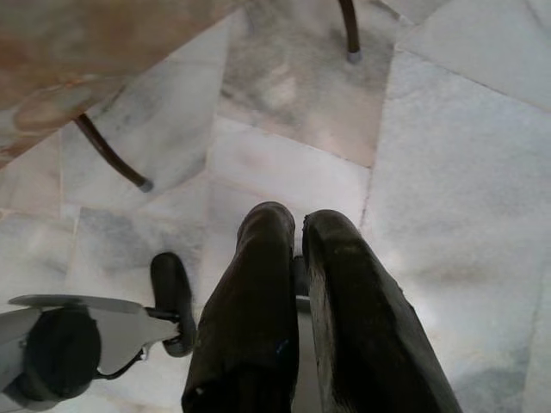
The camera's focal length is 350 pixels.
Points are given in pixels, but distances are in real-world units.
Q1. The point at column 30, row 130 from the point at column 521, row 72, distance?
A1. 78.3 cm

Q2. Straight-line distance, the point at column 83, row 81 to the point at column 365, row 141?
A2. 45.6 cm

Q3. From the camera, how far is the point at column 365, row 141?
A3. 63.7 cm

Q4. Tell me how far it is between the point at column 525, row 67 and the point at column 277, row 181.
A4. 49.2 cm

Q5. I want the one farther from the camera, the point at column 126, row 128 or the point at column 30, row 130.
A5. The point at column 126, row 128

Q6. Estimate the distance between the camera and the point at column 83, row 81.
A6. 40.1 cm

